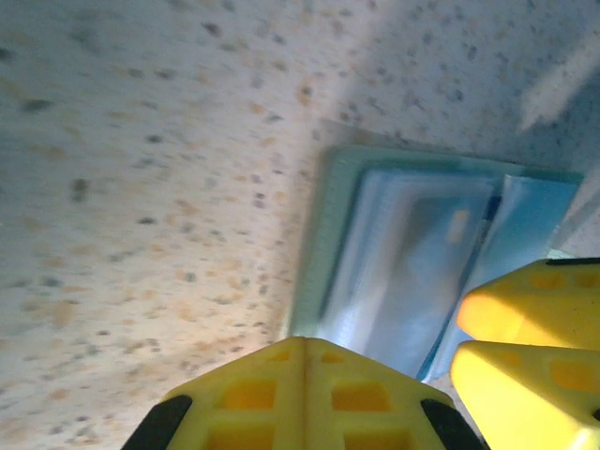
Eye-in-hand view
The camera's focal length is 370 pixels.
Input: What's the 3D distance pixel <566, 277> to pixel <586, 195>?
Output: 108mm
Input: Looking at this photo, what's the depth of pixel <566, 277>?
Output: 125mm
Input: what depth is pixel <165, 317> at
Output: 81mm
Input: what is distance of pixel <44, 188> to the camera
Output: 59mm
